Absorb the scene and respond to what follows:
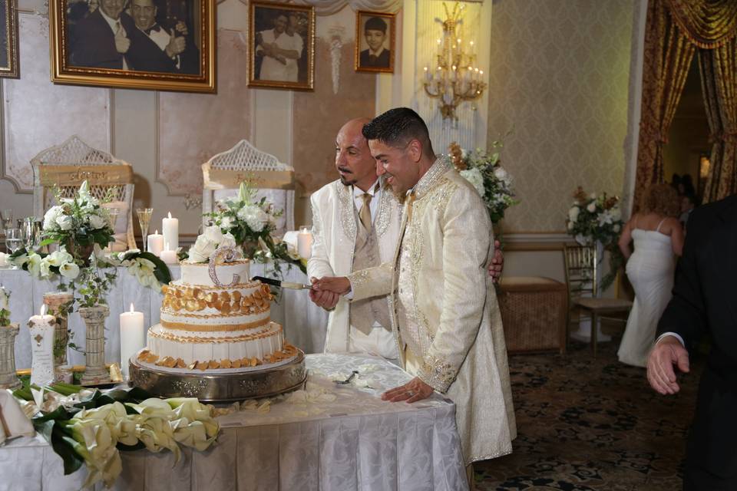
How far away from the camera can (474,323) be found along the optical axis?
7.82 ft

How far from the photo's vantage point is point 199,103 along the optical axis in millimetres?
7266

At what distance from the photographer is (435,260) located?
254 centimetres

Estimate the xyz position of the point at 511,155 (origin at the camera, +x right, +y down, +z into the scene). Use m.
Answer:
(1.57, -0.99, 7.75)

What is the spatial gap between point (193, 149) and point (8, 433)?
5.72 meters

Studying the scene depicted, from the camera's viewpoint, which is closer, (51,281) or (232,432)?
(232,432)

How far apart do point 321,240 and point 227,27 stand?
4404 mm

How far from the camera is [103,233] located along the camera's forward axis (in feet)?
13.1

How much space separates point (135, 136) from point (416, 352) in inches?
209

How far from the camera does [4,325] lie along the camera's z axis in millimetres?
2432

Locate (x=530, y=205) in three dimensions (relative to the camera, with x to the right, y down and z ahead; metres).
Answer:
(1.81, -0.44, 7.91)

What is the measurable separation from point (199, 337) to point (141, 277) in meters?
2.17

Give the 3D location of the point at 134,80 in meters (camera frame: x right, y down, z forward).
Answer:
(-2.30, -1.62, 6.96)

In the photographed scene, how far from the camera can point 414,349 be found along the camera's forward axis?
8.79 ft

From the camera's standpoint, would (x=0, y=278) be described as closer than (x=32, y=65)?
Yes

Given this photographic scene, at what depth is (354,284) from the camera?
3.01 m

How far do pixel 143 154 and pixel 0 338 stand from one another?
503cm

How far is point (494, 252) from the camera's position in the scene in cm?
318

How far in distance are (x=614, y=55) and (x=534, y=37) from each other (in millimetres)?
1084

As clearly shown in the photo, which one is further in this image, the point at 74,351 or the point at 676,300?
the point at 74,351

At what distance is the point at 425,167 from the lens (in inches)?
104

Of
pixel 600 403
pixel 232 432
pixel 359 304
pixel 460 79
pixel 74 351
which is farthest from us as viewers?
pixel 460 79

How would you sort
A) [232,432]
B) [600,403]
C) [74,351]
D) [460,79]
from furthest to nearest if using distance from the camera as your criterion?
[460,79], [600,403], [74,351], [232,432]
